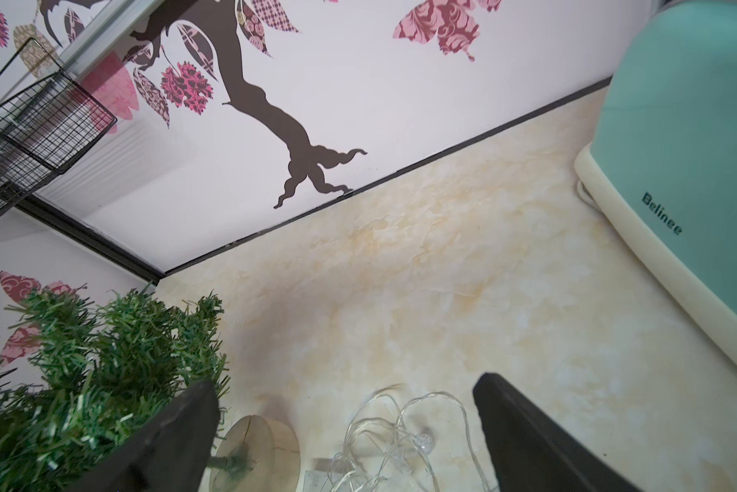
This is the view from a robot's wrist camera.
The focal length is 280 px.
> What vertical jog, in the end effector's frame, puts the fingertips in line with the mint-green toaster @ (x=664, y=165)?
0.033 m up.
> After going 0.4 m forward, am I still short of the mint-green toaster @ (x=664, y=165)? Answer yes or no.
No.
